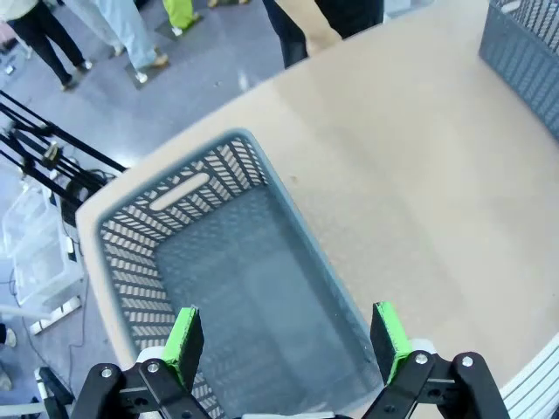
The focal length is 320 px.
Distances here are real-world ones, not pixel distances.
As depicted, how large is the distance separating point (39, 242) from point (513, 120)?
87.07 inches

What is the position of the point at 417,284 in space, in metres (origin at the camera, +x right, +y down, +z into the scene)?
(0.175, 0.092, 0.363)

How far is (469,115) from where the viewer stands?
16.43 inches

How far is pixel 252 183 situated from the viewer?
43.6 cm

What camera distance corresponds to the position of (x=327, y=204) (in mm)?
422

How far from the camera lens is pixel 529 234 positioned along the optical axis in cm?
34.4

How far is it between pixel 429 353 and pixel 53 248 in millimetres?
2016

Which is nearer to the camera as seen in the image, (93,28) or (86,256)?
(86,256)

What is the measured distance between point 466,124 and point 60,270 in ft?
6.30

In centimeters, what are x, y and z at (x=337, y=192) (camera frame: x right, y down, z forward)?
(8.0, -2.4, 42.4)

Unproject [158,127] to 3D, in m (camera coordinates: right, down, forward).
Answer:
(-0.697, -0.485, 1.706)

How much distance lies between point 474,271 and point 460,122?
225 millimetres

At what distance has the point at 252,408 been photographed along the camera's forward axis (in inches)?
13.76

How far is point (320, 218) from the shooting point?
1.368 feet

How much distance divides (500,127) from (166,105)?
5.815 feet

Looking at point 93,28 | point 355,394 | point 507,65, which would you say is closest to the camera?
point 355,394

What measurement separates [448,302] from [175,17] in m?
2.37

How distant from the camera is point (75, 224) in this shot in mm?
1575

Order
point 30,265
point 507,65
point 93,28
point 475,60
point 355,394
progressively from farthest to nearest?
1. point 93,28
2. point 30,265
3. point 475,60
4. point 507,65
5. point 355,394

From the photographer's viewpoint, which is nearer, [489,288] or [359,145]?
[489,288]

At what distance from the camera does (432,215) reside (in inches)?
15.19

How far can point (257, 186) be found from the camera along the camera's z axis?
17.47 inches
